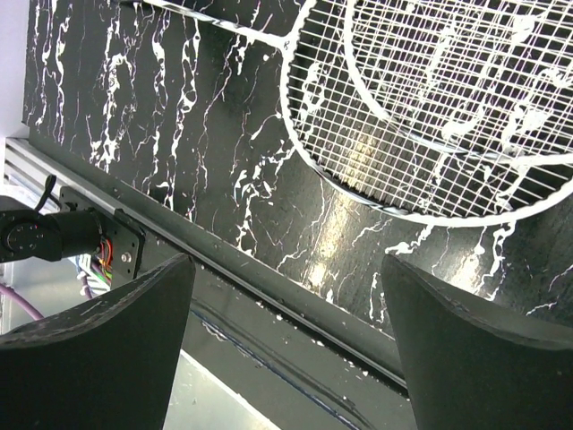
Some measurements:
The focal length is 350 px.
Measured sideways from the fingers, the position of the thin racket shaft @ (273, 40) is 1.2 cm to the left.
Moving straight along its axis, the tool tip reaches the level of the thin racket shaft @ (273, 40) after 24.5 cm.
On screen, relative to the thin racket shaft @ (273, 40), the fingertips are lower.
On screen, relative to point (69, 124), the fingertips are lower.
